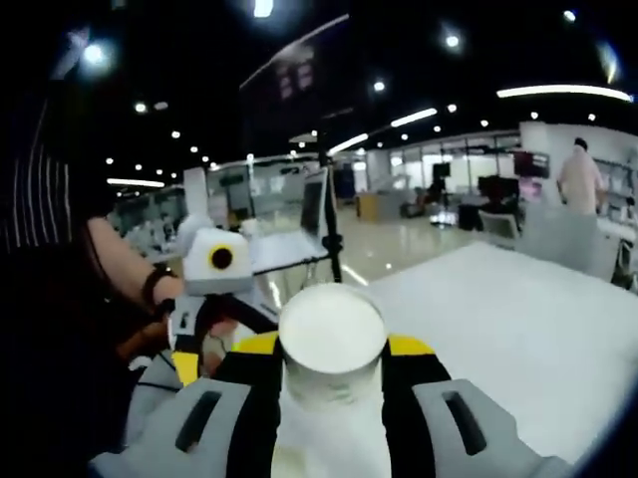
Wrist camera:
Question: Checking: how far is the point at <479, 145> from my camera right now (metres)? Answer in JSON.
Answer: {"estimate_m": 3.85}

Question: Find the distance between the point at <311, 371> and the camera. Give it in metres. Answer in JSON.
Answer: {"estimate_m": 0.08}

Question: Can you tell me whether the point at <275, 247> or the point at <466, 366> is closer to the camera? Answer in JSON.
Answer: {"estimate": "point at <466, 366>"}

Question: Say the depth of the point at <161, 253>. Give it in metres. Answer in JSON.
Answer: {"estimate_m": 1.49}

